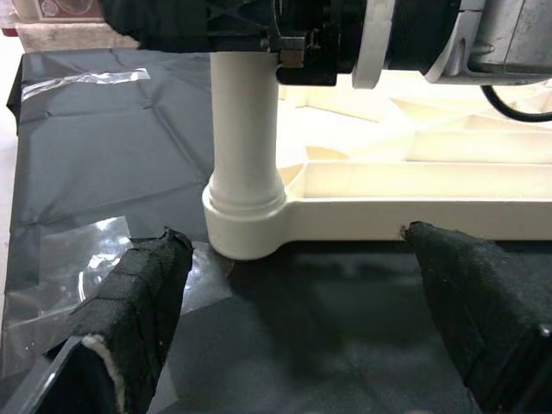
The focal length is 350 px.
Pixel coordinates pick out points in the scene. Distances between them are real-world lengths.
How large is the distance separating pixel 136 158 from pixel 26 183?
9.0cm

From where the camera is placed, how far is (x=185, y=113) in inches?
16.63

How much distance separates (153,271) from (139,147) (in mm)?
306

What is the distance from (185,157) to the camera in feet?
1.11

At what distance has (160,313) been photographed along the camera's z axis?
76mm

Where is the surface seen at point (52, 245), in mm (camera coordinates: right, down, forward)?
(-151, 24, 234)

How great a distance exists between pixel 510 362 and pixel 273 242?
0.560 ft

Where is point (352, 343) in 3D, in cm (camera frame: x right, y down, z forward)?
(3.9, 7.1, 18.4)

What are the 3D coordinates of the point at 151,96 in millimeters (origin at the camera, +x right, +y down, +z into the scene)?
(-168, -149, 464)

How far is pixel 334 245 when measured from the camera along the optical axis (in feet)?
0.80

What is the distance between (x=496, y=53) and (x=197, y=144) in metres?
0.28

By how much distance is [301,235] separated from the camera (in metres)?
0.24

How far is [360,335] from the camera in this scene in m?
0.19

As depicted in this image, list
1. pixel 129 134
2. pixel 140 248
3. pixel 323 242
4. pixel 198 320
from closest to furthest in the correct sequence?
pixel 140 248, pixel 198 320, pixel 323 242, pixel 129 134

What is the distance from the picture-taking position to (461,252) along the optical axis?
0.08 meters

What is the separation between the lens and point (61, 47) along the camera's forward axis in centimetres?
91.0

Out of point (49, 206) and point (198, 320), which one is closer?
point (198, 320)

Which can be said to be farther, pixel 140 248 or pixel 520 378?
pixel 140 248

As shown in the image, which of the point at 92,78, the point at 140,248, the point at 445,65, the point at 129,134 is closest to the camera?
the point at 140,248

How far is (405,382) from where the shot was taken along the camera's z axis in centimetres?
16.7

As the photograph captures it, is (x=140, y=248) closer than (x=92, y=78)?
Yes

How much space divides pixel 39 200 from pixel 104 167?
6.1 cm

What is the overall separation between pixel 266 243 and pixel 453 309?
152 millimetres
